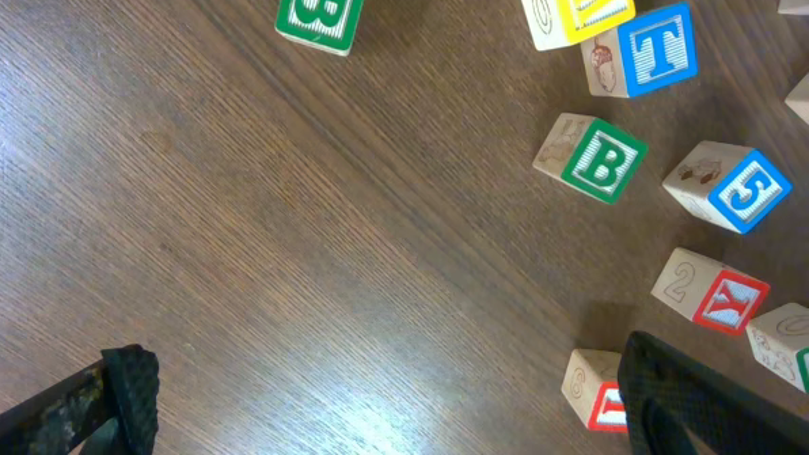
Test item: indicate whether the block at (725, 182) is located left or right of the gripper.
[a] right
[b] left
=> a
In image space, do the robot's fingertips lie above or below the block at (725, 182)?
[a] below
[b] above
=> a
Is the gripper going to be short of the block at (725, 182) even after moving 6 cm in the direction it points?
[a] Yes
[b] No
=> a
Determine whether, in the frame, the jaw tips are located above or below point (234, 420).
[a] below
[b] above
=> b
